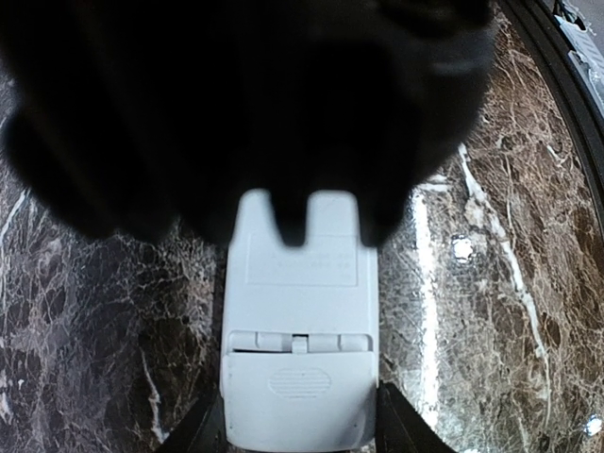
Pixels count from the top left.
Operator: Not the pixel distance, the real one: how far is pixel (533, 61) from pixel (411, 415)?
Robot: approx 25.8 cm
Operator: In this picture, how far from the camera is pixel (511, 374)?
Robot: Pixel (511, 374) sits about 11.0 cm away.
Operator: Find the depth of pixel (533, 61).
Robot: 17.9 cm, roughly.
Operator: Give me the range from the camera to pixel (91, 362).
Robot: That's 11.4 cm.
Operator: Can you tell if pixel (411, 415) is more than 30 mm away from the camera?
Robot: Yes
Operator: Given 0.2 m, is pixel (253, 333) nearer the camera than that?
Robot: Yes
